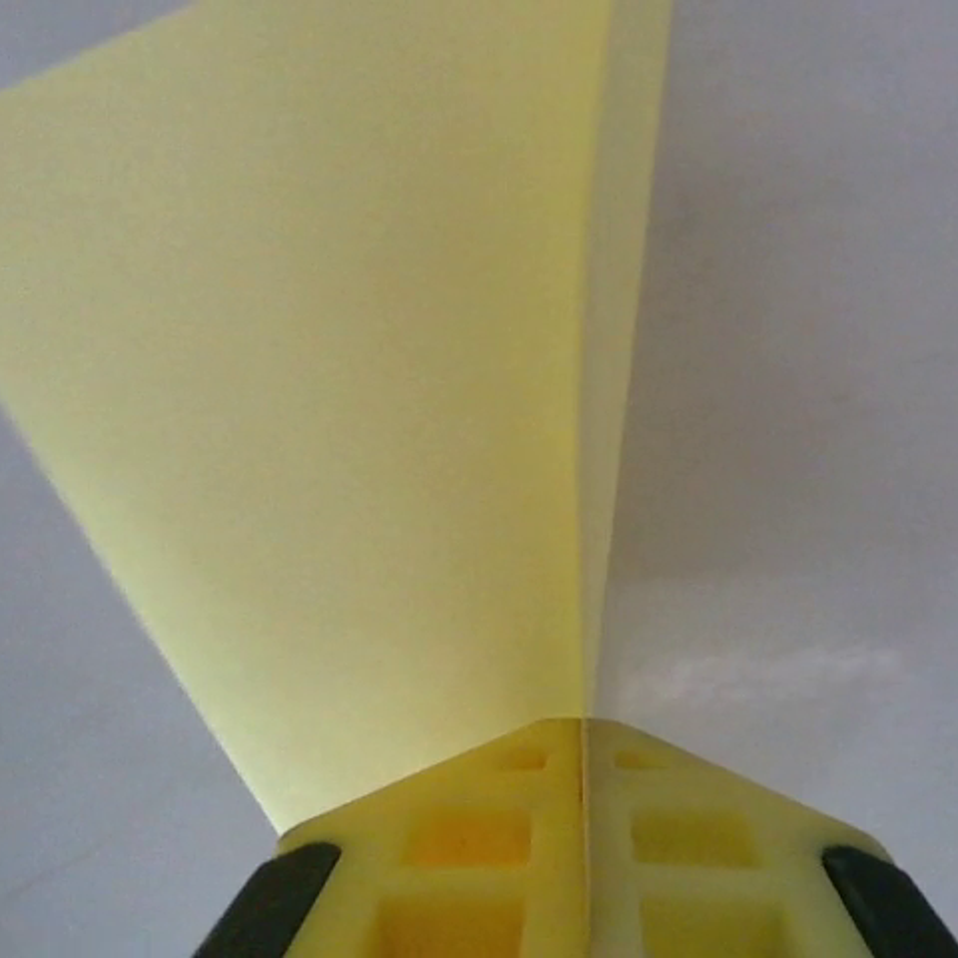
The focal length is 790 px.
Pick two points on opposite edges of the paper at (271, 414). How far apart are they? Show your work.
True size: about 9.4 cm
Opposite edges: (10, 414), (621, 414)
Apparent size = 621 - 10 = 611 px
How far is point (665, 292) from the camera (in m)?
0.104
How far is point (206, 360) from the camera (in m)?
0.113
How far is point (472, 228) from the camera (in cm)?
10.4
